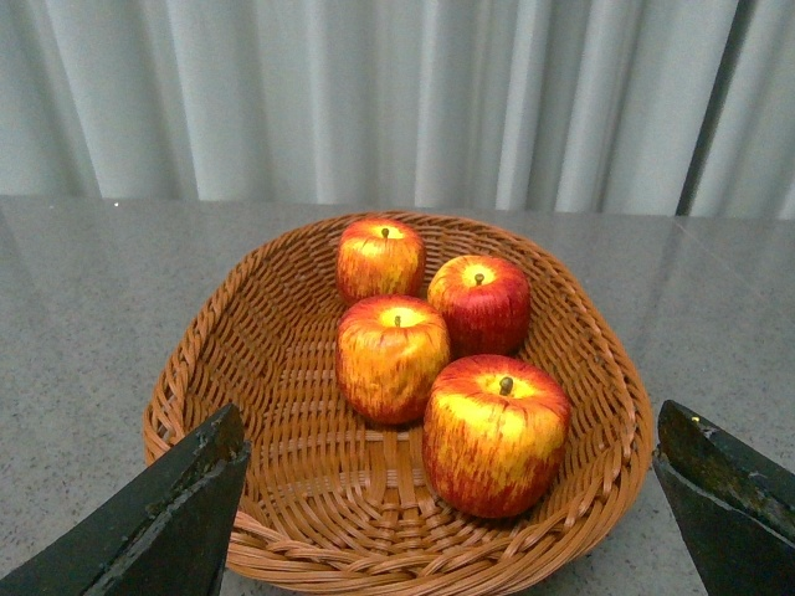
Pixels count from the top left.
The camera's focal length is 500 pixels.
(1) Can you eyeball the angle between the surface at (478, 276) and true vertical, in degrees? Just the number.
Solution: 78
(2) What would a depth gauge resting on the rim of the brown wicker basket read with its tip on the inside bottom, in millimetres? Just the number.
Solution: 55
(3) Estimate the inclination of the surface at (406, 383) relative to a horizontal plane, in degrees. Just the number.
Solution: 82
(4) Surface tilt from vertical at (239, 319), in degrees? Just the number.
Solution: 21
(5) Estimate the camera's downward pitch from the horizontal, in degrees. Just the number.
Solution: 29
